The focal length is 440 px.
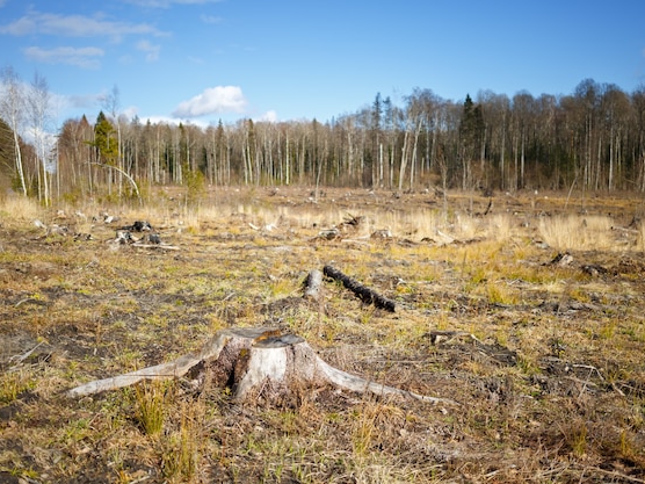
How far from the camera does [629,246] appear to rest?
11.2 meters

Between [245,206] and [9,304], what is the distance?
14.7 meters

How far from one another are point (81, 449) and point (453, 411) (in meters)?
2.41

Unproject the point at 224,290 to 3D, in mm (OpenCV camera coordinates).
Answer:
(-1476, 735, 6762)

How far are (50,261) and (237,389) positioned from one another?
21.7 feet

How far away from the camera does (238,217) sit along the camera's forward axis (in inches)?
681

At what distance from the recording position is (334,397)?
324 cm

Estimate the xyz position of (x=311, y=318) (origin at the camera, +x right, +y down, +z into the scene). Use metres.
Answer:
(-0.13, 0.92, 5.36)

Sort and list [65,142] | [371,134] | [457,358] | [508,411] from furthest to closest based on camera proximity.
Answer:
[371,134] > [65,142] > [457,358] > [508,411]

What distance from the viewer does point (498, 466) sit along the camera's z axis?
2514 millimetres

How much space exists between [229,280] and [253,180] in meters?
47.4

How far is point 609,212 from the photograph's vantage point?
66.0ft

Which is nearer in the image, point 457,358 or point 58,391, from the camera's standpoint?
point 58,391

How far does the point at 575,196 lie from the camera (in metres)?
30.3

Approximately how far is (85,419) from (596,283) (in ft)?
25.6

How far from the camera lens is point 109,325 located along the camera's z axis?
503cm

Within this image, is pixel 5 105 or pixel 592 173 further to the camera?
pixel 592 173

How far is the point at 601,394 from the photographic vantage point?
11.7 ft

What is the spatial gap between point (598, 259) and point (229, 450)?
10008 millimetres

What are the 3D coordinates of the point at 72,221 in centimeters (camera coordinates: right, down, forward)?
(-862, -72, 1564)

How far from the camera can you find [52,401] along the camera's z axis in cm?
314

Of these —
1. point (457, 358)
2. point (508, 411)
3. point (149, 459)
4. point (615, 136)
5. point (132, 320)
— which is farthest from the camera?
point (615, 136)

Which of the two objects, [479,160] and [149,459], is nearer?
[149,459]
